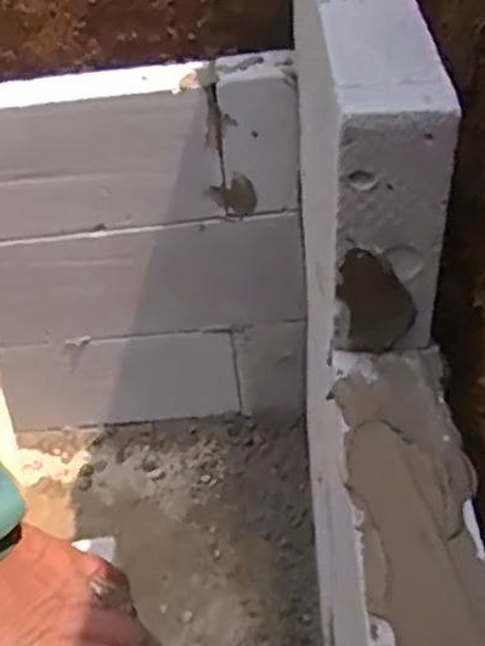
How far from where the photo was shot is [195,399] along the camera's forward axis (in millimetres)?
1311

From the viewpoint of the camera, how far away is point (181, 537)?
1.215 m

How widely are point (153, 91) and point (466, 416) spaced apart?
60.9 cm

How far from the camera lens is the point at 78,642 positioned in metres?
0.474

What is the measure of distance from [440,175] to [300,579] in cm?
77.0

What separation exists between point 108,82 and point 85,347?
41.3 centimetres

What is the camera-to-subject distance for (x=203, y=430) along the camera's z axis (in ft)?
4.407

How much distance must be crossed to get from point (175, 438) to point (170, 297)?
11.00 inches

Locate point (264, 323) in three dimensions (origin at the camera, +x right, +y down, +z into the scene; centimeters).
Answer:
(3.2, 0.0, 121.0)

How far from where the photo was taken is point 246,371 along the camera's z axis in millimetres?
1278

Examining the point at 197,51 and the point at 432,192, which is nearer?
the point at 432,192

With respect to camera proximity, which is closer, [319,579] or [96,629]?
[96,629]

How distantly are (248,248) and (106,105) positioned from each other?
27.6 cm

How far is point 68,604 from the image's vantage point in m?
0.493

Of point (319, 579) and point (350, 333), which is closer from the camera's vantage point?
point (350, 333)

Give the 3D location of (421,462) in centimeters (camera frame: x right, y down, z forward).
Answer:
(11.8, 9.2, 53.9)

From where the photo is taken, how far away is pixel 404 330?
595 millimetres

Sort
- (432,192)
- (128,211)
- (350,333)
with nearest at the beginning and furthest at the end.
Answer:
(432,192) → (350,333) → (128,211)

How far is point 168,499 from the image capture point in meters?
1.273

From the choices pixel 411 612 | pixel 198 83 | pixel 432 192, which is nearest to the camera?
pixel 411 612

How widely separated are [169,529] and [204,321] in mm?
321

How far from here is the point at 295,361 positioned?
1246 millimetres

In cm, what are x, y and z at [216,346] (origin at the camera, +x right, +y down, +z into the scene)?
(-4.0, 3.6, 125.1)
